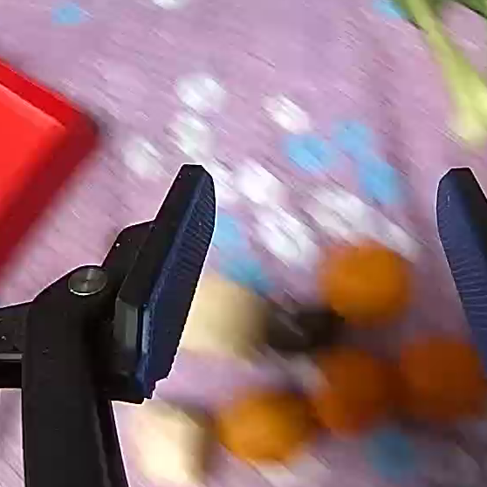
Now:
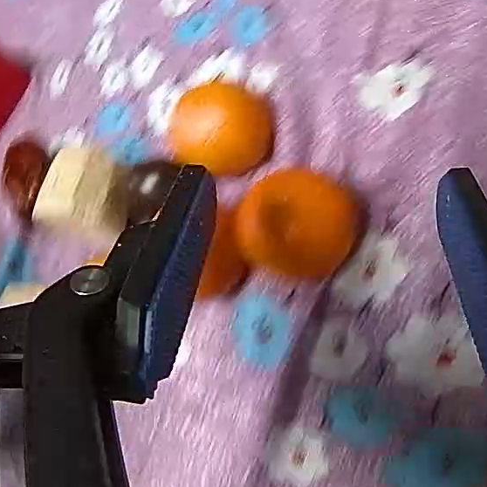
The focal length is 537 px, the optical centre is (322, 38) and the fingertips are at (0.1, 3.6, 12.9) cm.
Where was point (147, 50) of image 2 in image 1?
[257, 162]
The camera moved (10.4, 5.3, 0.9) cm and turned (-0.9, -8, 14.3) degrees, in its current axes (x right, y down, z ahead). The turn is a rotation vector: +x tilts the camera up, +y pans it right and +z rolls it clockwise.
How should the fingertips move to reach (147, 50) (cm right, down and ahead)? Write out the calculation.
Match in image 1: (257, 162)
Lens distortion: small
Corrected for the turn = (257, 162) rotated by (0.9, 8, -14.3) degrees = (363, 156)
Parallax in x = 363 - 147 = 216 px
Pixels from centre = 363 - 322 = 41 px
Depth = (focal length · move right - pixels from centre · move ahead) / parallax = (537 · 10.4 - 41 · 0.9) / 216 = (5584.8 - 36.9) / 216 = 5547.9 / 216 = 25.7 cm
Right of the camera ≈ -8.7 cm
Down from the camera ≈ 0.6 cm
Offset = (right, down, depth) - fingertips = (-8.7, 0.6, 25.7) - (0.1, 3.6, 12.9) = (-8.8, -3.0, 12.8) cm
If I closed now, would that point be between the fingertips? no
